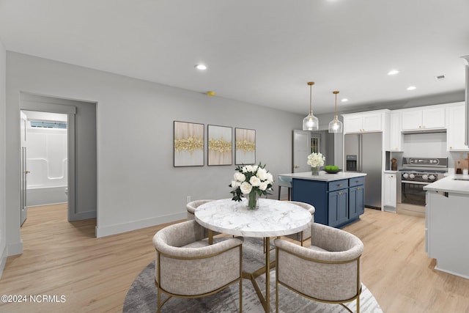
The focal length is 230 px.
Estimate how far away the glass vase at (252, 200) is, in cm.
221.5
